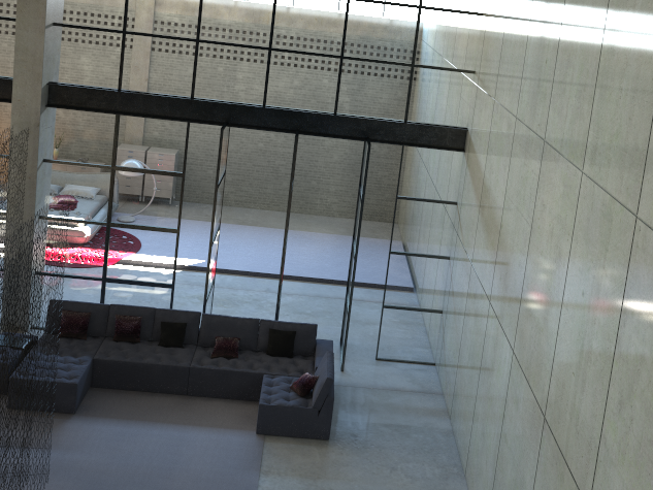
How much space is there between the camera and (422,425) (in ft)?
42.5

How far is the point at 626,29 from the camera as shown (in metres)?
6.84

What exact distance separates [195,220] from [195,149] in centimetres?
195

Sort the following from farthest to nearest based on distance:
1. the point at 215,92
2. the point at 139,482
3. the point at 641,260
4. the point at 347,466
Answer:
the point at 215,92, the point at 347,466, the point at 139,482, the point at 641,260

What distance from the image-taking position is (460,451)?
12.2 m

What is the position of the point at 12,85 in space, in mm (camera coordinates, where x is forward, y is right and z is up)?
(13167, -4534, 2314)

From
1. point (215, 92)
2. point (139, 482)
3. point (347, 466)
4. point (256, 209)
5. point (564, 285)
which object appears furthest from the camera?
point (256, 209)

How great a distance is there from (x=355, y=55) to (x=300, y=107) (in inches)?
45.2

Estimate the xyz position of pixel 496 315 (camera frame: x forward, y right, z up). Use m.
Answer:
(10.70, 1.98, -0.80)

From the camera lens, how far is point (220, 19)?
13189 mm

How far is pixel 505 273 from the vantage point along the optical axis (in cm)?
1038

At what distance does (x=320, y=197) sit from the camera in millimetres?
22157

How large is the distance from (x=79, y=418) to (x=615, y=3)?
8.55m

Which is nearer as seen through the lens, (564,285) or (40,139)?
(564,285)

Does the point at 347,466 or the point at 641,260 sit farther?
the point at 347,466

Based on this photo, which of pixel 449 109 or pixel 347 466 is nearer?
pixel 347 466

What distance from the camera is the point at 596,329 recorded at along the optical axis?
23.5 ft

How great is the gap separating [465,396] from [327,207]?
34.9 ft

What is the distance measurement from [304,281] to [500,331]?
307 inches

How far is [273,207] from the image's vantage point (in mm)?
22242

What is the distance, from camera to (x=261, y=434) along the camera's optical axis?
12.3m

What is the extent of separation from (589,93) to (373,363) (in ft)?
25.5

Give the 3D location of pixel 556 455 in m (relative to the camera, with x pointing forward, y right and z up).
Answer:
(8.01, 1.97, -1.77)
